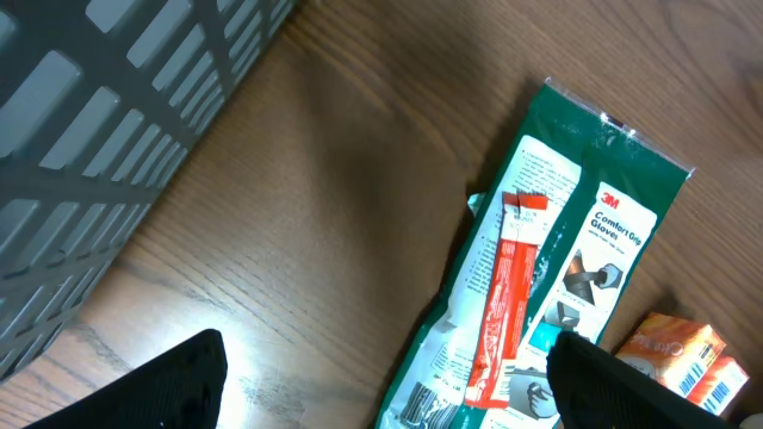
Estimate depth: the packet at (x=717, y=389). (in metres)
Answer:
Estimated at 0.285 m.
left or right of the jaws: the packet at (x=717, y=389)
Answer:
Hmm, right.
How far does the arm still need to advance before the fingertips are even with the package at (x=581, y=161), in metres?
Answer:
0.194 m from the fingertips.
What's the lateral misalignment of the package at (x=581, y=161) relative to the jaws, in metres?
Answer:
Looks like 0.141 m right.
